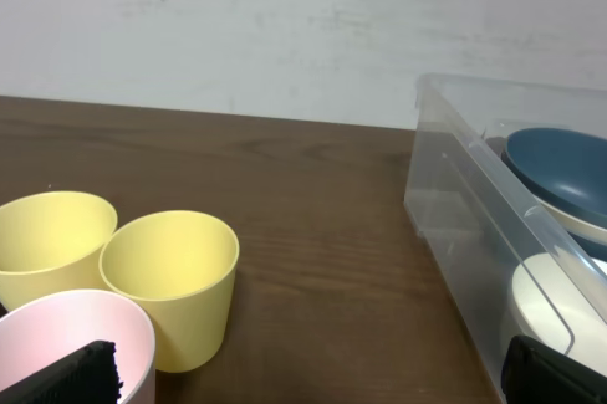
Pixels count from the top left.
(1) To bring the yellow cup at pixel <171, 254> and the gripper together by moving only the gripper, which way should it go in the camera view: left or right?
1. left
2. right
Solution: 1
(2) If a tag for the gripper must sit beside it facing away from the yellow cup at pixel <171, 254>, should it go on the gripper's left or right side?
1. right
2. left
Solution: 1
